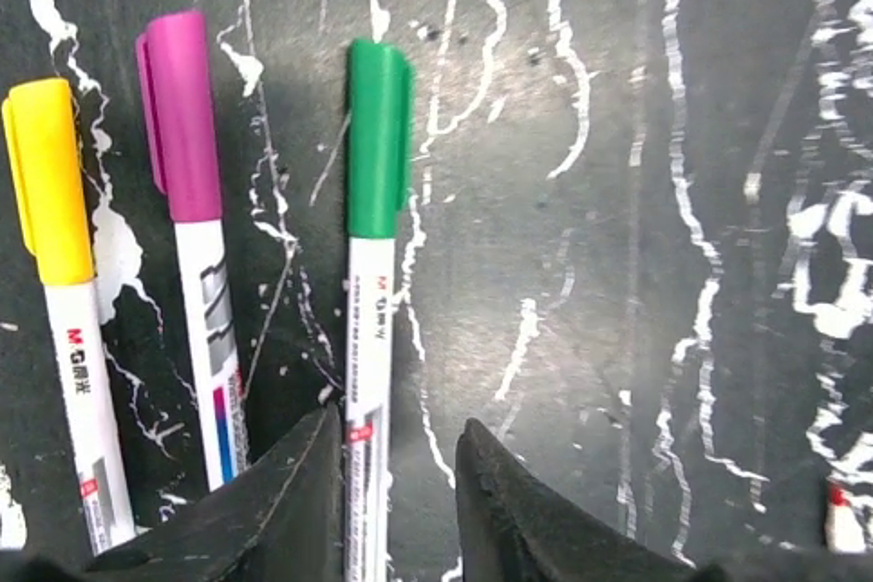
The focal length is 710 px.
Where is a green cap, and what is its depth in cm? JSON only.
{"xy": [382, 71], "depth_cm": 14.8}
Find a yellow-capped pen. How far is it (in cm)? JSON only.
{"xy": [37, 107], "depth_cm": 13.9}
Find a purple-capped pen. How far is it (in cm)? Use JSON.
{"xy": [172, 44], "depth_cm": 14.1}
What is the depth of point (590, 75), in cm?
16.6
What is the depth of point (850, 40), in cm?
17.3
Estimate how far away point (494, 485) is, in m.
0.101
